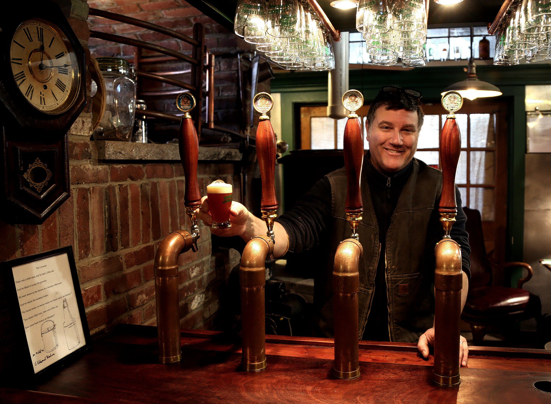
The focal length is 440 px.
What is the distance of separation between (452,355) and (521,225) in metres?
3.91

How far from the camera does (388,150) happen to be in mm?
1598

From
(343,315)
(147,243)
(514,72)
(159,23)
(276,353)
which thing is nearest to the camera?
(343,315)

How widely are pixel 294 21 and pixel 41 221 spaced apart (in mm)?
812

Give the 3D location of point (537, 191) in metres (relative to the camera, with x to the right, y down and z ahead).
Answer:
(2.51, -0.10, 4.17)

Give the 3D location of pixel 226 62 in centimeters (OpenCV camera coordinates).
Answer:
(-29, -84, 263)

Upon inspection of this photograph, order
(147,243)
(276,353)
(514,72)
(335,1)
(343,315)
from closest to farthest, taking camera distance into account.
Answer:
1. (343,315)
2. (276,353)
3. (335,1)
4. (147,243)
5. (514,72)

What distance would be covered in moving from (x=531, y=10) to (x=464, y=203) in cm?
369

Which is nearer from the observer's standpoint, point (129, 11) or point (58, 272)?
point (58, 272)

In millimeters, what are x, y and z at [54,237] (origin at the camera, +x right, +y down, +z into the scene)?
(-562, 90, 1108)

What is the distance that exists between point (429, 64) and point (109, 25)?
2.96m

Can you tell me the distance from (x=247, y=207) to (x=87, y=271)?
4.45 feet

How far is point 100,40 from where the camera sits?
2.82 meters

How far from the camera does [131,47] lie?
2.80 m

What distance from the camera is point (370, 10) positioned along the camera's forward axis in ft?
3.67

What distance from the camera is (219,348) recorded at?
1105 millimetres

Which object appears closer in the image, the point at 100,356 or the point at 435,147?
the point at 100,356

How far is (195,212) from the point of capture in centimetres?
111

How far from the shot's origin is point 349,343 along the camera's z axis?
90cm

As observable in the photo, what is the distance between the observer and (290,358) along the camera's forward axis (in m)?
1.04

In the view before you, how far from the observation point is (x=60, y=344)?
40.6 inches

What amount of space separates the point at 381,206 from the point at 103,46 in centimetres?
222
